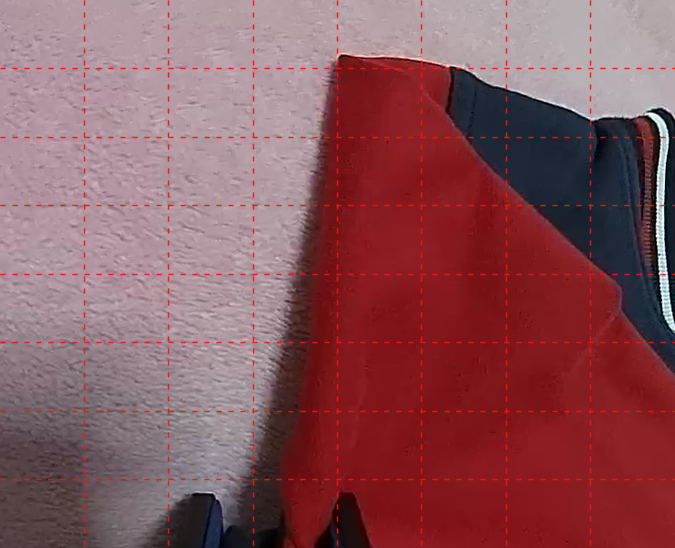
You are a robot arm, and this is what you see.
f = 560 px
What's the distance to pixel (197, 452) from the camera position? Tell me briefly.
Around 10.4 centimeters.
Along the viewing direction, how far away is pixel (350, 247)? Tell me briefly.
The camera is 12.0 centimeters from pixel (350, 247).
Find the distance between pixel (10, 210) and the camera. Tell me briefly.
Estimated at 10.0 centimeters.
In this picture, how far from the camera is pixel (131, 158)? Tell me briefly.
I'd say 11.4 centimeters.
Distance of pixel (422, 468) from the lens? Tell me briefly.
It's roughly 11.5 centimeters from the lens.
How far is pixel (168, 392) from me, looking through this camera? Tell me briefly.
The depth is 10.5 centimeters.
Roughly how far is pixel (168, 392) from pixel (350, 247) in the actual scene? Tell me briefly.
4.8 centimeters
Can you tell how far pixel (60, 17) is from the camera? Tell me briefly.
Approximately 11.6 centimeters.
